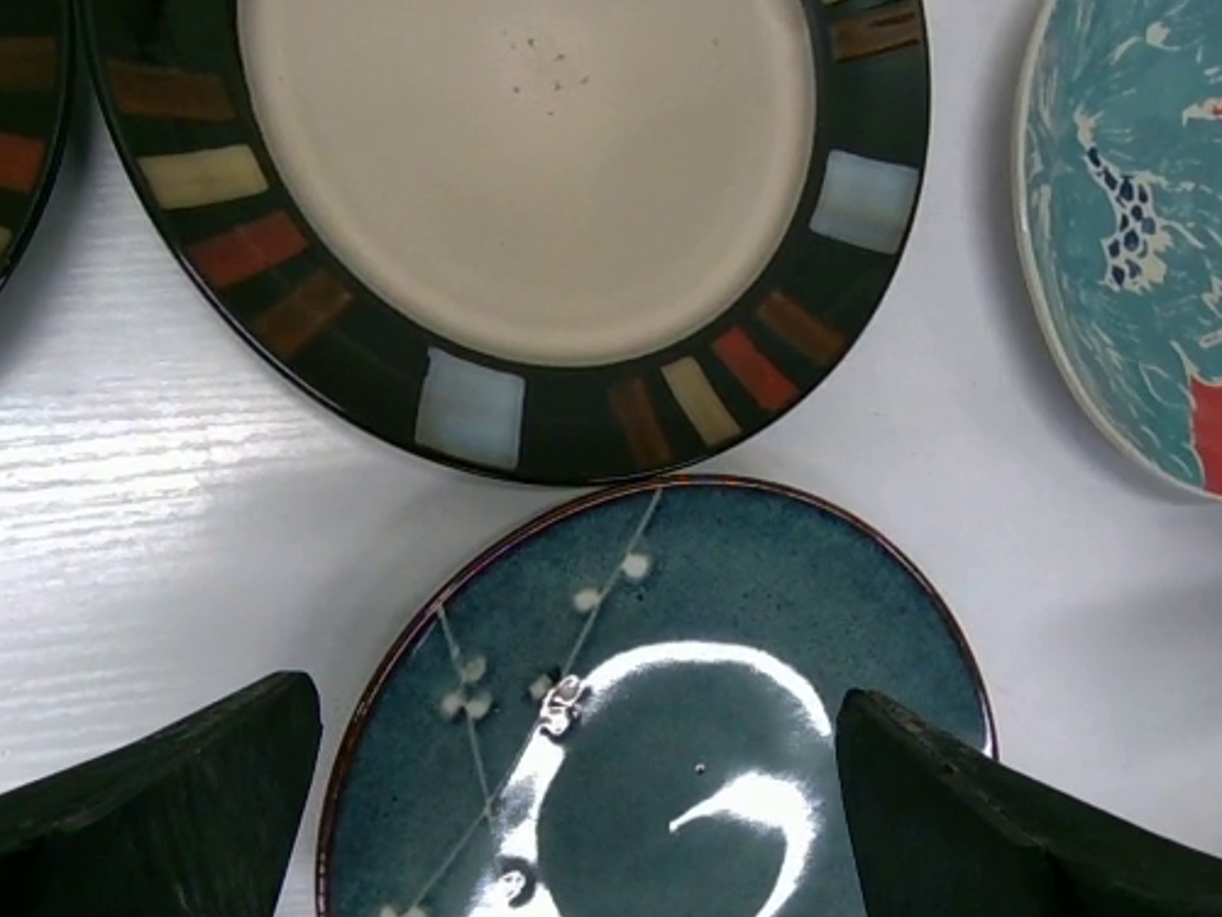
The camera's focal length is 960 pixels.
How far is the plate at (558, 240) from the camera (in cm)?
25.9
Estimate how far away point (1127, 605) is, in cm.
35.6
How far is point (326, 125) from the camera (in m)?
0.240
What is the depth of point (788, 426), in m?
0.300
